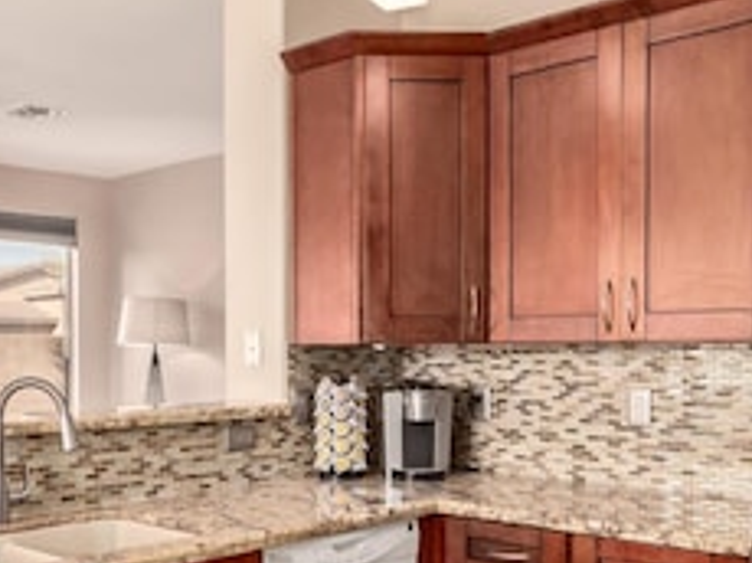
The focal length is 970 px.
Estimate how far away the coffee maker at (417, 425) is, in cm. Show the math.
Opposite edges: (418, 384), (417, 477)
Real size ≈ 29.5 cm
Apparent size = √((418 - 417)² + (477 - 384)²) = 93 px
Depth = focal length · real size / apparent size = 970 · 29.5 / 93 = 307.7 cm
